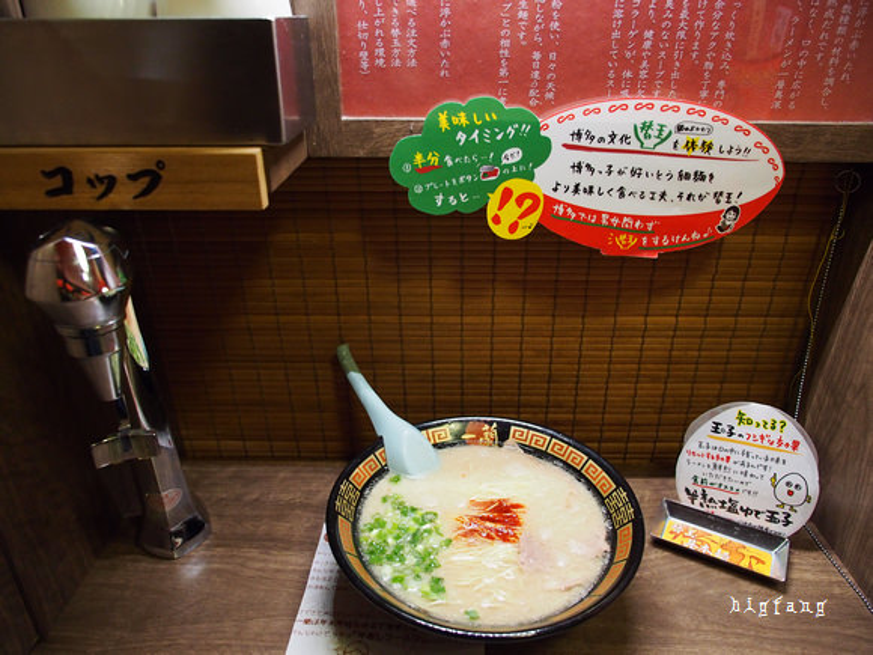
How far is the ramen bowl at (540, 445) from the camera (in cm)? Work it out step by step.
Edge pixels: (326, 529), (645, 529)
Actual span parallel to the image plane ≈ 23.0 cm
Span in the image = 645 − 326 = 319 px
Focal length ≈ 650 px
Depth = focal length × actual span ÷ span in the image = 650 × 23.0 ÷ 319 = 46.9 cm
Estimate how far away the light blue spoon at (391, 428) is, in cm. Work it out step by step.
Edge pixels: (337, 348), (430, 472)
Actual span parallel to the image plane ≈ 12.7 cm
Span in the image = √((430 − 337)² + (472 − 348)²) = 155 px
Depth = focal length × actual span ÷ span in the image = 650 × 12.7 ÷ 155 = 53.3 cm
